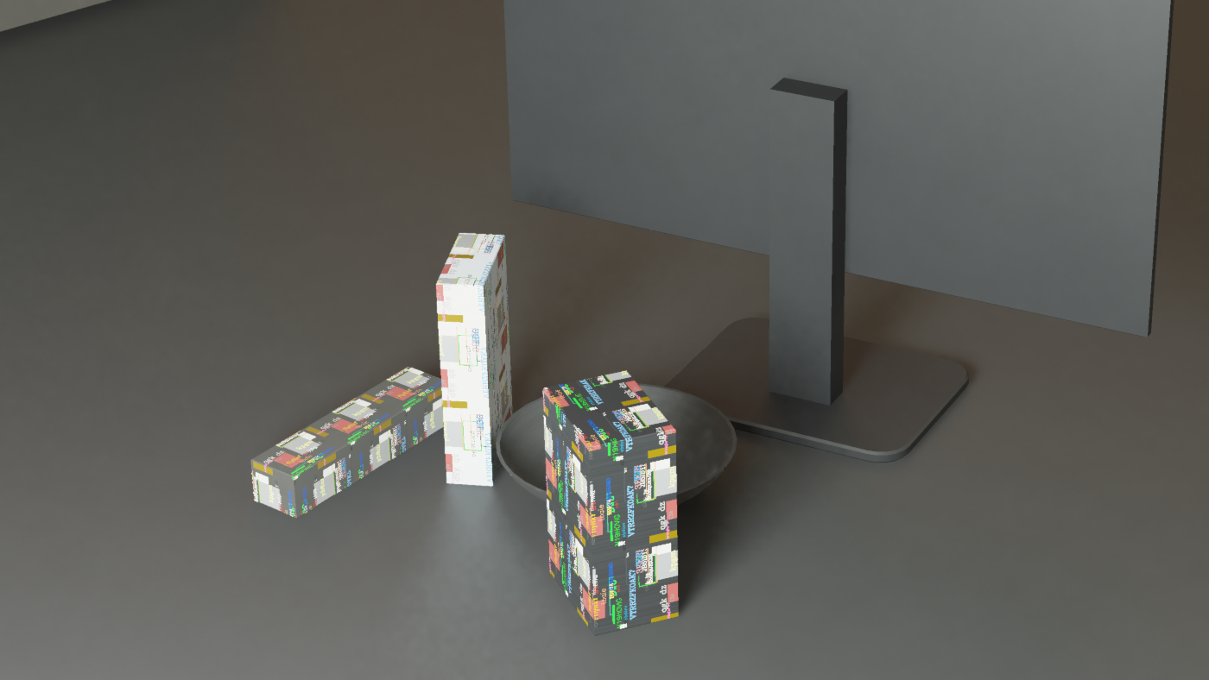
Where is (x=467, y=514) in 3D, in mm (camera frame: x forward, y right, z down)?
(2390, -106, 136)

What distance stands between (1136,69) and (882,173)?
23.7 cm

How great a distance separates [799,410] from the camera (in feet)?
8.21

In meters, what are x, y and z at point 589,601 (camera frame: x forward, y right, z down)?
(2.232, -0.011, 0.190)

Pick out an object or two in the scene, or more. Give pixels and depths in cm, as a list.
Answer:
- monitor [857, 173]: 243.0 cm

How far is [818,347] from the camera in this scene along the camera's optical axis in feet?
8.16

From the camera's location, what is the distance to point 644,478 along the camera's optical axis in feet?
7.19

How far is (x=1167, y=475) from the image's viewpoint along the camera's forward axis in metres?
2.42

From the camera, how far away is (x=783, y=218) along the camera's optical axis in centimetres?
245.0

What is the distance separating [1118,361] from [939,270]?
0.24 meters

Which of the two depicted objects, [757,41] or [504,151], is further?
[504,151]

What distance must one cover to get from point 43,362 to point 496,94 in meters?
0.66

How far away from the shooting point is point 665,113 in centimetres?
249.4

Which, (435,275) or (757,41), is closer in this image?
(757,41)

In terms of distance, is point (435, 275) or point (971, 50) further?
point (435, 275)

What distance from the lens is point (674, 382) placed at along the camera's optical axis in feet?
8.36

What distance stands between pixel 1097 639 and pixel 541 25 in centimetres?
69.1

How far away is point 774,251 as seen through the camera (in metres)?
2.47
